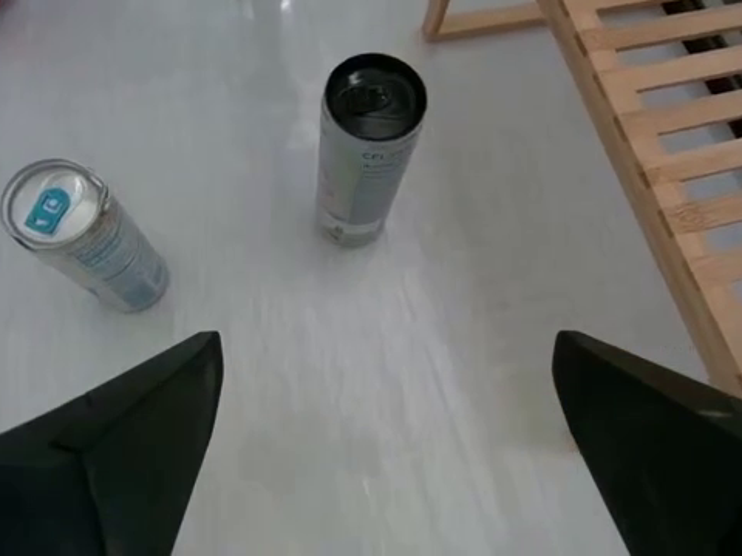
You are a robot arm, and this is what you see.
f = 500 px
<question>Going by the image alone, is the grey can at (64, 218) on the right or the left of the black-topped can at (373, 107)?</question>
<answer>Left</answer>
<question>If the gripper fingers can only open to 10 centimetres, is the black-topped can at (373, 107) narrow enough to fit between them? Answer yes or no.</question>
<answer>Yes</answer>
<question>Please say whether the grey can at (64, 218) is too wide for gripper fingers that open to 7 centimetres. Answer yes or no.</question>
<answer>No</answer>
